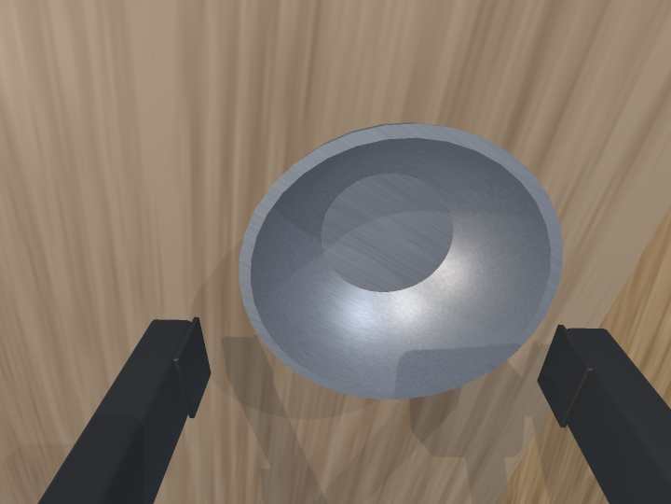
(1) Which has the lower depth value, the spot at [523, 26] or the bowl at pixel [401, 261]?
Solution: spot at [523, 26]
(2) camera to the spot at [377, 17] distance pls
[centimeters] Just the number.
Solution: 10.5
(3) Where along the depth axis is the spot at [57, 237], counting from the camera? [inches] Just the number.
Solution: 5.4
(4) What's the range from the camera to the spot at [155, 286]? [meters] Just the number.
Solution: 0.146
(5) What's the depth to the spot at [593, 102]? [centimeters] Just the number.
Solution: 11.5
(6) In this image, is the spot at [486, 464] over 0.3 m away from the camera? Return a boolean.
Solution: false
